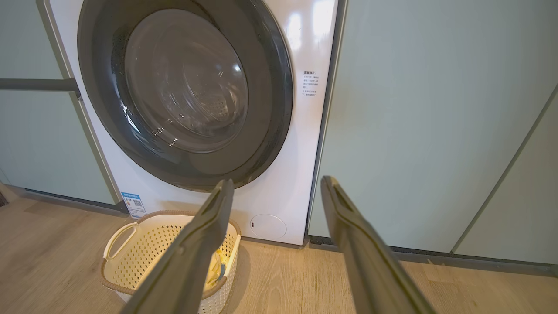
[request] How far off is the surface at (x=270, y=143) from whoever took this picture? In cm, please. Leave out the unit.
[reply] 45.5
[request] Would you say the surface at (x=473, y=65) is behind the surface at (x=331, y=276), depth-wise, from the camera's view? (Y/N)
[reply] N
[request] Do you think the surface at (x=433, y=280) or the surface at (x=281, y=127) is closer to the camera?
[reply] surface at (x=281, y=127)
[request] What's nearer the camera in this picture, the surface at (x=267, y=135) or the surface at (x=319, y=280)?
[reply] surface at (x=267, y=135)
[request] Estimate the real-world distance between the surface at (x=331, y=276) and the surface at (x=473, y=65). In cm, please. Leave out the unit.
[reply] 59.8
